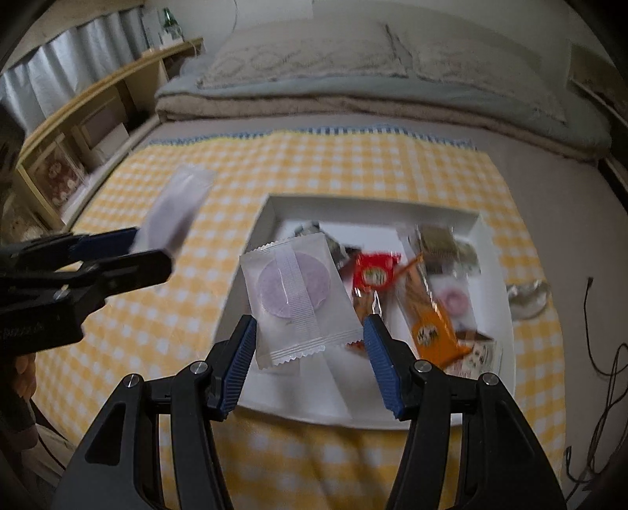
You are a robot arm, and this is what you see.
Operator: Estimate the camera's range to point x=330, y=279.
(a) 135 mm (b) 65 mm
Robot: a
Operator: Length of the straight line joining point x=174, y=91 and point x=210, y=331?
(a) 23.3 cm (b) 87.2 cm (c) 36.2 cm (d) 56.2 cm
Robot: b
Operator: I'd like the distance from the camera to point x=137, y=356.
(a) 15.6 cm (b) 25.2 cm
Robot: b
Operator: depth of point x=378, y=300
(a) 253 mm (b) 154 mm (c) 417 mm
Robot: a
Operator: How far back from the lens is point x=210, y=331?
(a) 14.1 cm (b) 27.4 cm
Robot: b
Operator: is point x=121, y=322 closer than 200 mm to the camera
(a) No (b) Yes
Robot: a
